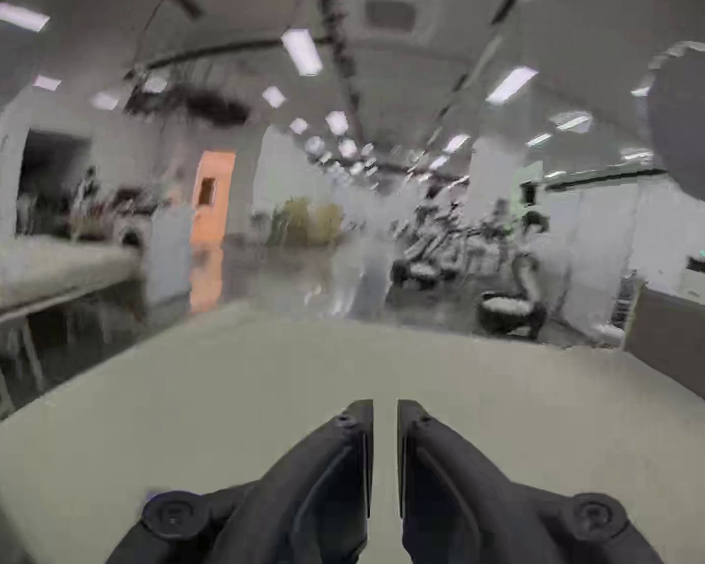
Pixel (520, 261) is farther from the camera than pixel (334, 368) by 165cm.
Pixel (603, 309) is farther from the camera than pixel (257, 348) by 131cm.
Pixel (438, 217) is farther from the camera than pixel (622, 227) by 184cm.
